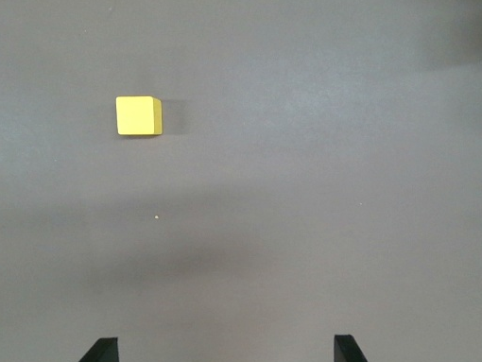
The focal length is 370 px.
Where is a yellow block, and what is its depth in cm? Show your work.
Location: (138, 112)
Edges: (117, 115), (161, 115)
Span in the image = 161 - 117 = 44 px
Actual span: about 5.7 cm
Depth = focal length * actual span / span in the image = 370 * 5.7 / 44 = 47.9 cm
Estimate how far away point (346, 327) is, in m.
0.600
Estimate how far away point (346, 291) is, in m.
0.588
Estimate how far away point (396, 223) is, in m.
0.566
